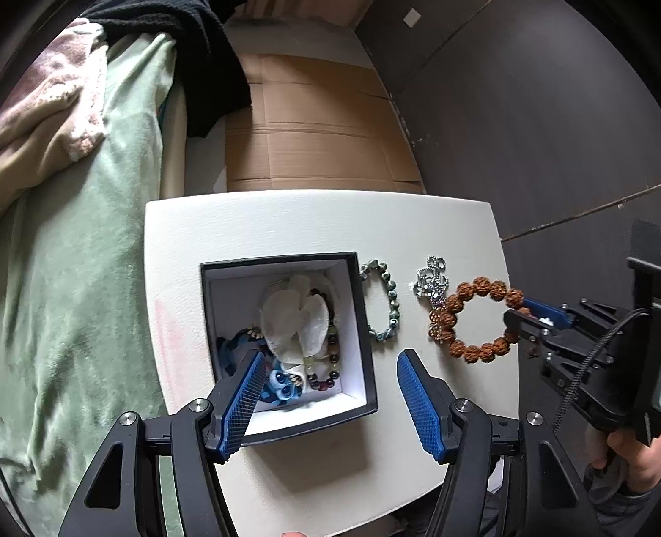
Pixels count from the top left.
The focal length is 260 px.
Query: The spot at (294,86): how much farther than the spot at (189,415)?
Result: approximately 75.2 centimetres
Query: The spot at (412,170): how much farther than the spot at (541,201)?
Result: approximately 41.2 centimetres
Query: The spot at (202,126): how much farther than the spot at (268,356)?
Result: approximately 43.2 centimetres
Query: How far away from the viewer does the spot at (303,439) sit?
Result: approximately 19.1 centimetres
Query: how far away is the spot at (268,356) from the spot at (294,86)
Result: approximately 99.7 centimetres
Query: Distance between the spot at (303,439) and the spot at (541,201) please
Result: approximately 73.8 centimetres
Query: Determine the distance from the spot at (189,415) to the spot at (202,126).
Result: approximately 79.5 centimetres
